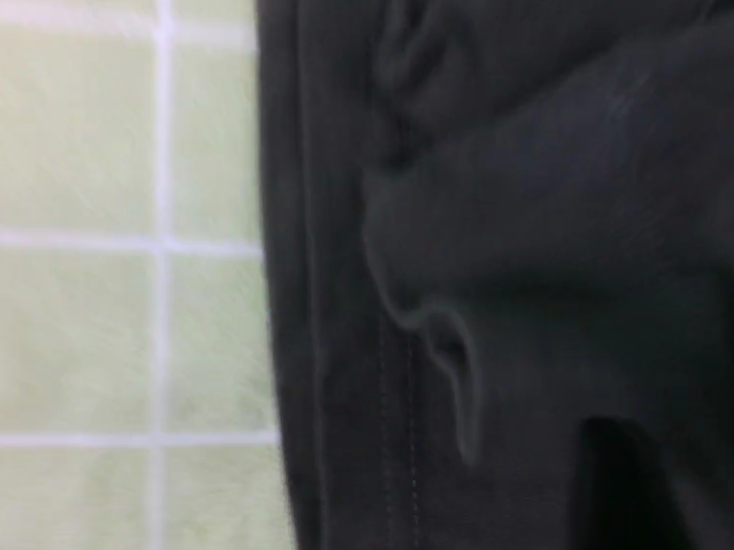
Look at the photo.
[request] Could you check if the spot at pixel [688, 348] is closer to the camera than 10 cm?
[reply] nope
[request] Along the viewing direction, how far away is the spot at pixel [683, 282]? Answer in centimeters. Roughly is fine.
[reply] 17
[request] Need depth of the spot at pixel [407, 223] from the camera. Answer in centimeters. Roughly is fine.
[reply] 17
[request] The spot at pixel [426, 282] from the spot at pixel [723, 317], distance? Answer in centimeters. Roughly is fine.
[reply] 6
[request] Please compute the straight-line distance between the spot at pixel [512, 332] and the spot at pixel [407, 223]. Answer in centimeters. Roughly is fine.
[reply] 3
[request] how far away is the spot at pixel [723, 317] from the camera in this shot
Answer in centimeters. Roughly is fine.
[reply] 17
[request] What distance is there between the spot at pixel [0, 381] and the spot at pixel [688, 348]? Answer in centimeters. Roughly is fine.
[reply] 14
